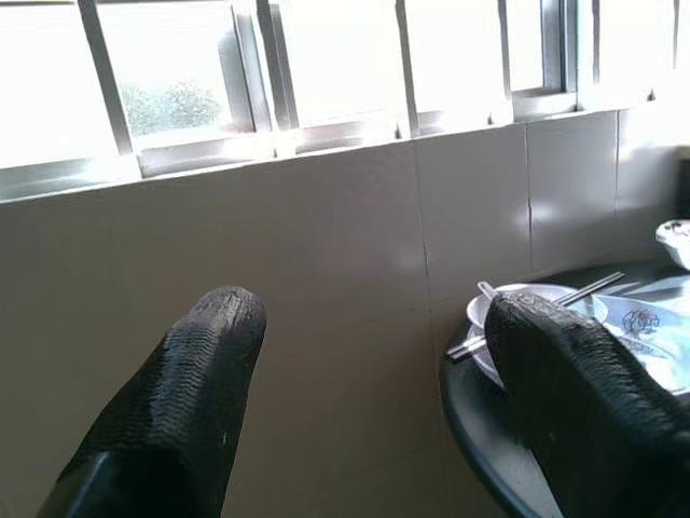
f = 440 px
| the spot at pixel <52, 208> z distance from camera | 451 millimetres |
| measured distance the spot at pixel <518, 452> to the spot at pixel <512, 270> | 391 millimetres |
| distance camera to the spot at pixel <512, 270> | 695 millimetres |
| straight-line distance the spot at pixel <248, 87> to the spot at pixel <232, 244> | 225 millimetres |
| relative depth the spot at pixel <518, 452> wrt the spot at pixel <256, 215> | -176 millimetres |
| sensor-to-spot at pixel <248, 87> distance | 592 millimetres |
